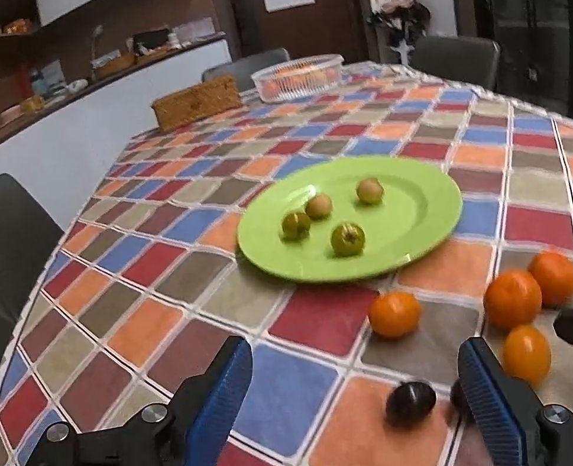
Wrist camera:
Operator: Between the spot at (512,286) and the dark plum at pixel (411,404), what's closest to the camera?
Robot: the dark plum at pixel (411,404)
Operator: From where this photo was taken, how far away is the wicker box at pixel (197,102)? I need it in centimeters.
Robot: about 97.4 centimeters
Operator: What's the camera depth reading for the green plate at pixel (418,201)? I need it in centimeters.
Robot: about 34.4 centimeters
Operator: Out of the spot at (93,314) and the spot at (268,25), which is closer in?
Robot: the spot at (93,314)
Operator: What's the depth of the spot at (294,456) in this frame? I need it in centimeters.
Robot: about 17.8 centimeters
Operator: What's the range from the camera to the spot at (427,283)? I need it in centimeters.
Robot: about 25.9 centimeters
